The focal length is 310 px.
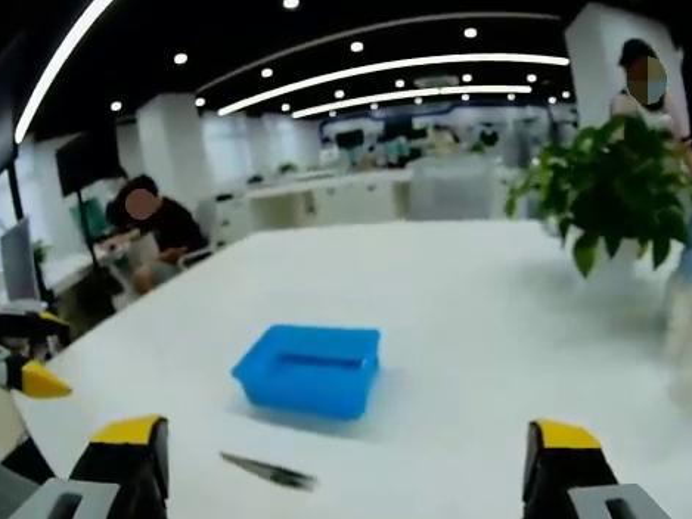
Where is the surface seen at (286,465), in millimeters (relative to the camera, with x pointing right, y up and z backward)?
(-62, -216, -271)

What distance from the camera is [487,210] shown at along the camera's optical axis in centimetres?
144.4

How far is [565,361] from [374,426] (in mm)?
277

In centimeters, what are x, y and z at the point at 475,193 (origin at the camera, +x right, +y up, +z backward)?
(65.8, 33.7, -146.2)

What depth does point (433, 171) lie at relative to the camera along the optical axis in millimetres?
1568

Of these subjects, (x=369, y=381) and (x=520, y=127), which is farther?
(x=520, y=127)

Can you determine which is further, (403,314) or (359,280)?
(359,280)

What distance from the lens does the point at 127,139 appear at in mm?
3566

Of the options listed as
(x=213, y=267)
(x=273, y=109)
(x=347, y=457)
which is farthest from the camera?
(x=273, y=109)

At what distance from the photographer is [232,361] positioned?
46.5 centimetres

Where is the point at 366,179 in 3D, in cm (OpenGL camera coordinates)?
(18.7, 73.1, -276.3)

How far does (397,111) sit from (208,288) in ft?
17.296

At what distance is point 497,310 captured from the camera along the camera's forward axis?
49.1 centimetres

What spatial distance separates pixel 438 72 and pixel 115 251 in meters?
5.351

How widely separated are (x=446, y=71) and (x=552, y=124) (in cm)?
205.3

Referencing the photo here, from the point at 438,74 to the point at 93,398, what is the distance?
5.847 meters

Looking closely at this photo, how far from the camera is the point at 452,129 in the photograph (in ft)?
16.089

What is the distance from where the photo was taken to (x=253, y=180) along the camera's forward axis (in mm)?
5425

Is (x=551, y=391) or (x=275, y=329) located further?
(x=275, y=329)

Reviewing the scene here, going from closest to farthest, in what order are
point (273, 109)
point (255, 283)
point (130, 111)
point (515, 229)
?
point (255, 283), point (515, 229), point (130, 111), point (273, 109)

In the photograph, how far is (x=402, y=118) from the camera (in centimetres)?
512.4

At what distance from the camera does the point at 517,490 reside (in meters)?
0.194

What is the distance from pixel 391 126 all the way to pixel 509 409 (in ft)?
17.758
